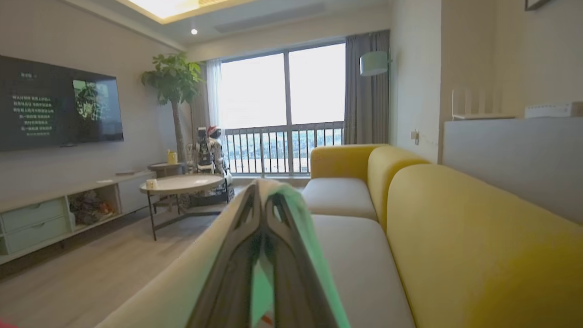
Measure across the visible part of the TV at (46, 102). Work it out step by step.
Real span ≈ 70.8 cm
Edge pixels: (43, 63), (50, 146)
Span in the image = √((50 − 43)² + (146 − 63)²) = 83 px
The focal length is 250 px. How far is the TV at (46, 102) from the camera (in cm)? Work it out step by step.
Distance = focal length × real span ÷ span in the image = 250 × 70.8 ÷ 83 = 213.3 cm
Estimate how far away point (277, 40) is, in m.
3.476
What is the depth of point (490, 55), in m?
1.266
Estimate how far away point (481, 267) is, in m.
0.461
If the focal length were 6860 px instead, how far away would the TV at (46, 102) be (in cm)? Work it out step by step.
Distance = focal length × real span ÷ span in the image = 6860 × 70.8 ÷ 83 = 5851.7 cm
